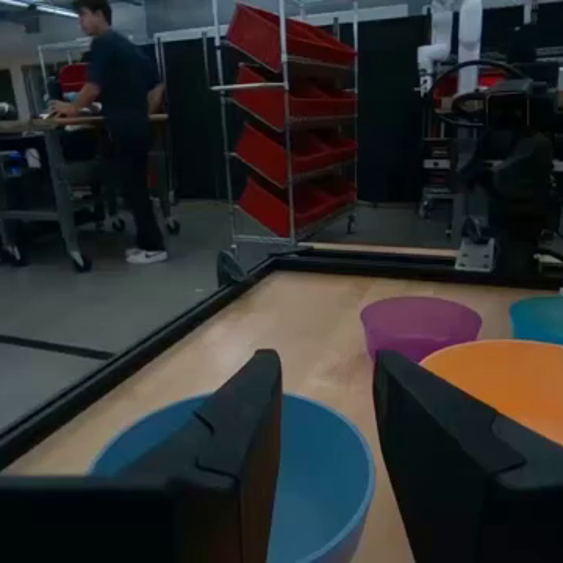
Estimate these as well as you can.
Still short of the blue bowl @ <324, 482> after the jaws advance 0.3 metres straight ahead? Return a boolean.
False
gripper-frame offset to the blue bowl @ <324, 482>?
0.012 metres right, 0.162 metres down, 0.153 metres forward
